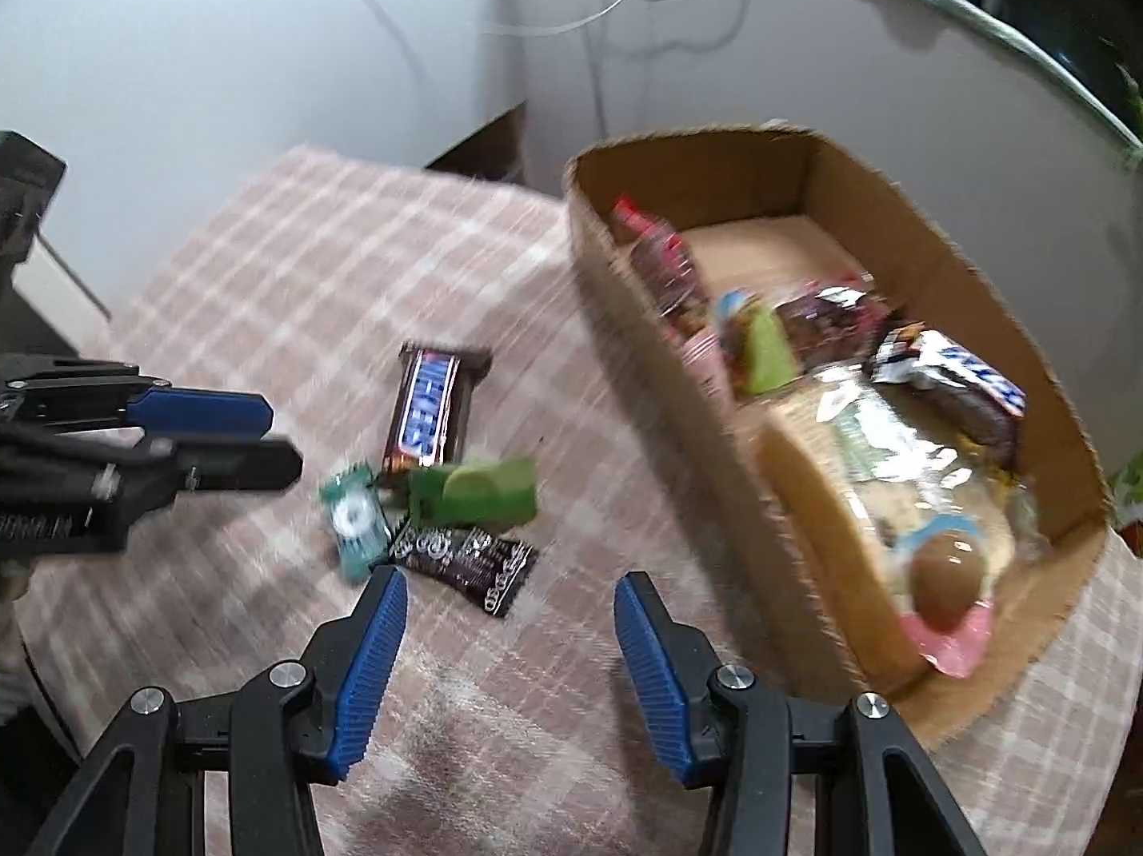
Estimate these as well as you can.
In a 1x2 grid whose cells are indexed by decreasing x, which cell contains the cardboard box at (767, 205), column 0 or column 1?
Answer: Column 0.
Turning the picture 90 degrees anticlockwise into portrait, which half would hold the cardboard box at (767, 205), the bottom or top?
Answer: Top.
